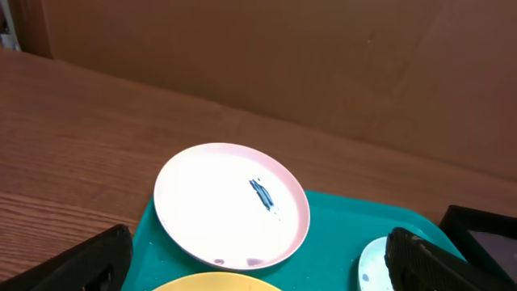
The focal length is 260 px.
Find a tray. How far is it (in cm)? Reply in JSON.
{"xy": [350, 221], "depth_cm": 37.3}
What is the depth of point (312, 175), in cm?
45.3
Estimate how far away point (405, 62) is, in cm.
54.9
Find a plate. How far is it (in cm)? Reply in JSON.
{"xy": [232, 204], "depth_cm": 32.1}
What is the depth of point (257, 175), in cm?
36.8
